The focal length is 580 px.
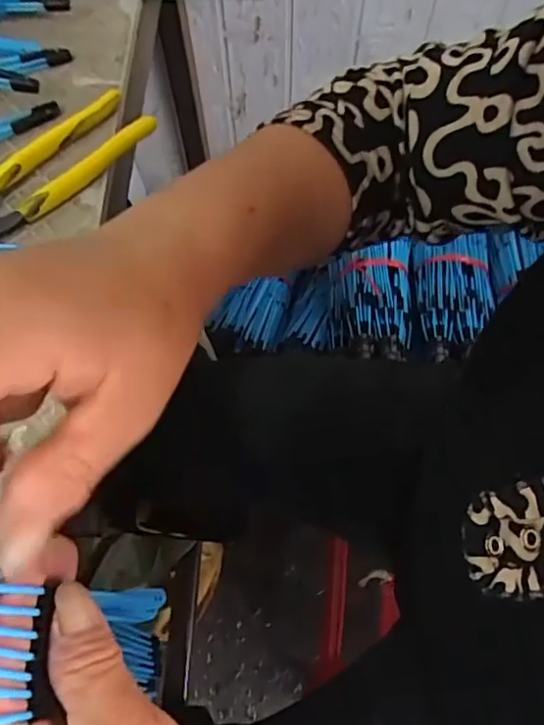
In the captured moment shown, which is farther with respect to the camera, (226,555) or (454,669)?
(226,555)

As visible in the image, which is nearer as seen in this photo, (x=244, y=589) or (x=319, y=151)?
(x=319, y=151)

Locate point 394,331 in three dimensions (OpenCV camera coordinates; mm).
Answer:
(163, -41, 770)

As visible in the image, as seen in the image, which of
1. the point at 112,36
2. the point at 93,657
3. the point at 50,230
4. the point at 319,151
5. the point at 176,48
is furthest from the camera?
the point at 176,48

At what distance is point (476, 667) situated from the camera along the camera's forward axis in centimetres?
39.0

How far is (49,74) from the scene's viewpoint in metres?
0.42

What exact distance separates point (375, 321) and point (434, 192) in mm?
484

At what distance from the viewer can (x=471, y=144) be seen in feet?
0.88

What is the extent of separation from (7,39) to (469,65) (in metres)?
0.33

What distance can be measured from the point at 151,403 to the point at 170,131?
0.73 meters

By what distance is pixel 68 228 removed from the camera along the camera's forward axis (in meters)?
0.38

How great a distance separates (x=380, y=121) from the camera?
29.6 cm

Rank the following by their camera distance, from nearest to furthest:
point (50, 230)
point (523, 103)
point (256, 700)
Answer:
point (523, 103)
point (50, 230)
point (256, 700)

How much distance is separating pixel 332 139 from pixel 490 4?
0.50 m

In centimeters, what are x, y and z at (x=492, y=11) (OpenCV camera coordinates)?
(24.4, -38.8, 64.0)

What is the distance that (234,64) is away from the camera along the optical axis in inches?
29.15

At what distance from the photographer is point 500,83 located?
0.829 ft

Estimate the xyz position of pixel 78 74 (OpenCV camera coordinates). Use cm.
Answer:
(-13.7, -20.6, 42.4)

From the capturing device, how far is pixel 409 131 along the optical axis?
0.29 metres

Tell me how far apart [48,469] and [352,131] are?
21.3cm

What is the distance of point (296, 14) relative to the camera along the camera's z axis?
65.9cm

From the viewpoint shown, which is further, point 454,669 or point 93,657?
point 454,669
